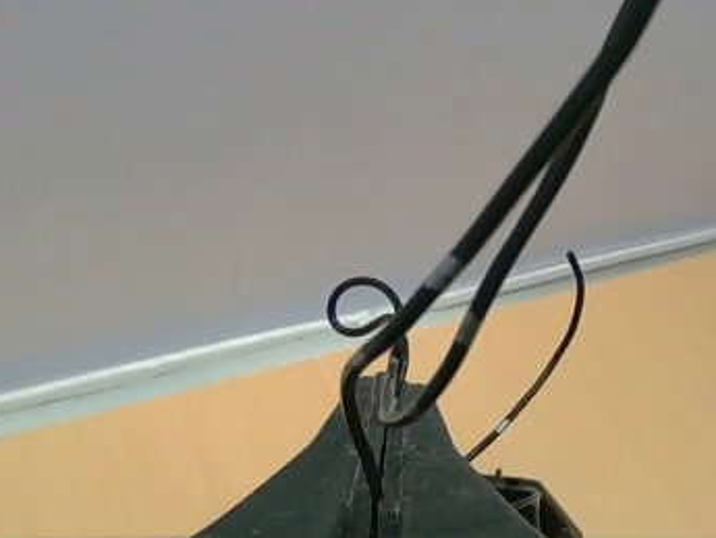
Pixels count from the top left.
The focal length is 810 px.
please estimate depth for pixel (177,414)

~57.4 cm

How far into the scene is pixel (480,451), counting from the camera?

~56.8 cm

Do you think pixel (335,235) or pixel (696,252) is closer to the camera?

pixel (335,235)

